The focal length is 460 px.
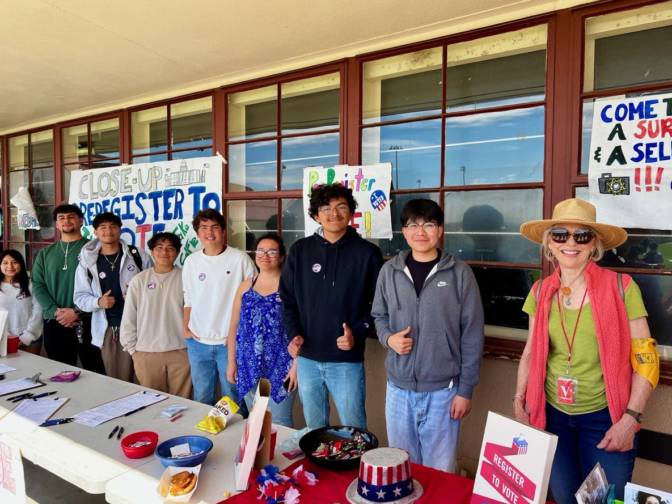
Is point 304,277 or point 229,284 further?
point 229,284

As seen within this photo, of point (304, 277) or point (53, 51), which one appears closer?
point (304, 277)

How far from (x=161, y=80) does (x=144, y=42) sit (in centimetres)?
79

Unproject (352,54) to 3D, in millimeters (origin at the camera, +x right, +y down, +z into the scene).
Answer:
(110, -1321, 3104)

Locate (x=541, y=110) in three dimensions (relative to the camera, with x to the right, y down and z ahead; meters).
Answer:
(1.14, -0.78, 2.57)

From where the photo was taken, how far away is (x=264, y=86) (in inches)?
141

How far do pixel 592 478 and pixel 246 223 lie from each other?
3.10 m

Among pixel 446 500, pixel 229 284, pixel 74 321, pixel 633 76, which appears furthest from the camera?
pixel 74 321

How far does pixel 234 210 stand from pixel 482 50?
7.17 feet

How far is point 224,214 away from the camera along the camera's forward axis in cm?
379

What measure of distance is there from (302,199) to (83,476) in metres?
2.28

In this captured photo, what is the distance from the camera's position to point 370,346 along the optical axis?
118 inches

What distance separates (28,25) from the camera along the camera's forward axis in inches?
106

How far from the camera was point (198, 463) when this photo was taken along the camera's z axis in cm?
151

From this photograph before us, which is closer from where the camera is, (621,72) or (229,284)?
(621,72)

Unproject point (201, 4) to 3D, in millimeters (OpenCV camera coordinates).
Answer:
(-700, -1288, 2425)

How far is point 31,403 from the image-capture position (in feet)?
6.99

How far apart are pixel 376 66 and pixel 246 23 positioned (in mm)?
908

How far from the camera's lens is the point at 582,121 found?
2.43 m

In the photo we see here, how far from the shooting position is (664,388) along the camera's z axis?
2.19m

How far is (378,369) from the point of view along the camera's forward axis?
2970mm

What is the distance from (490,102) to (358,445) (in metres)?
2.08

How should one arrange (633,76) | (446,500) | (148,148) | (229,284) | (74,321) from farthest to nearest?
(148,148)
(74,321)
(229,284)
(633,76)
(446,500)
